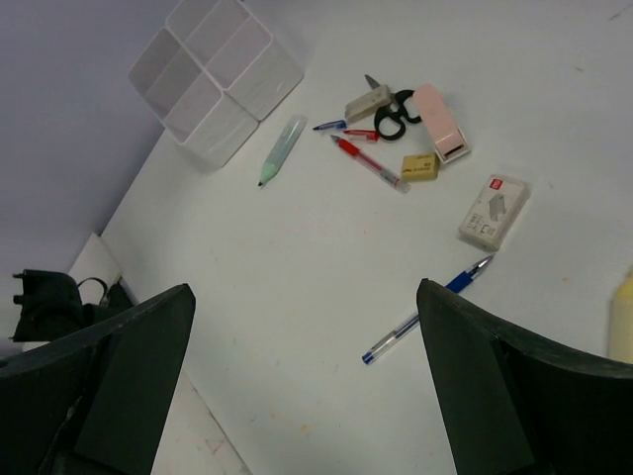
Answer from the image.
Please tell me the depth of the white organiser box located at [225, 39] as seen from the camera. Approximately 0.551 metres
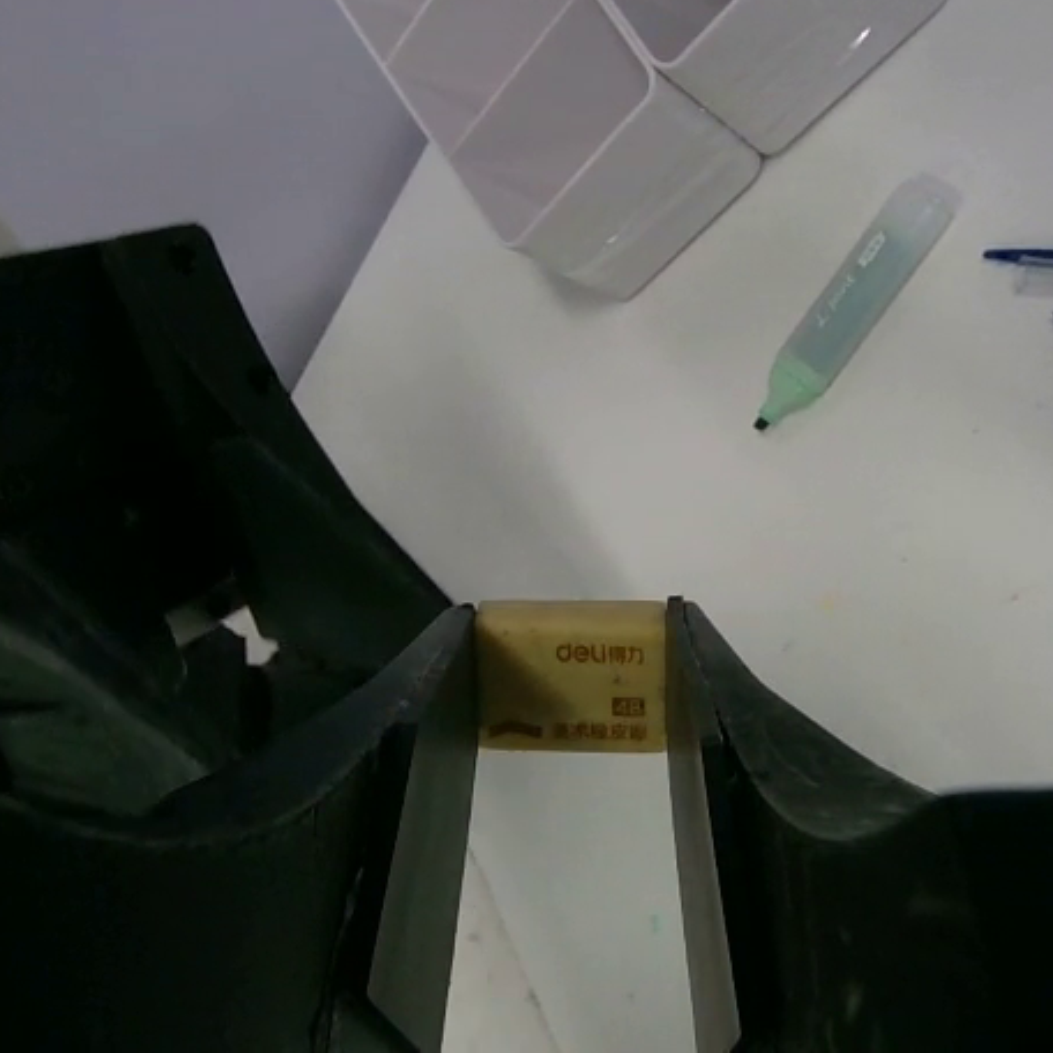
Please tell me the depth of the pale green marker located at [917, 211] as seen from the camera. Approximately 0.311 metres
